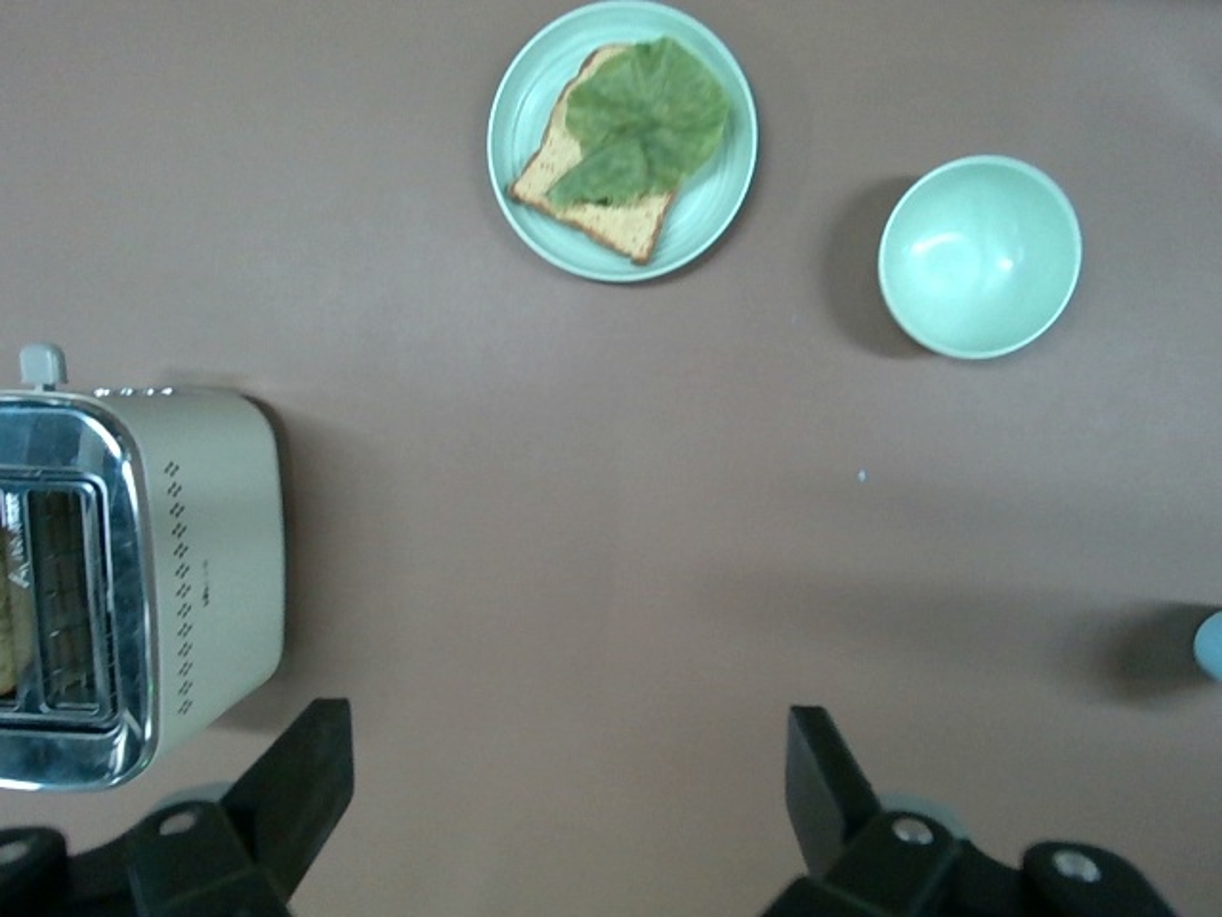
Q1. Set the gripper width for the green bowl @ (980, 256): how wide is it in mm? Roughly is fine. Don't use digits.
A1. one hundred thirty-three millimetres

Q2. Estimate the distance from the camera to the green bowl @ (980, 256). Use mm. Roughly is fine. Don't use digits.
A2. five hundred forty-one millimetres

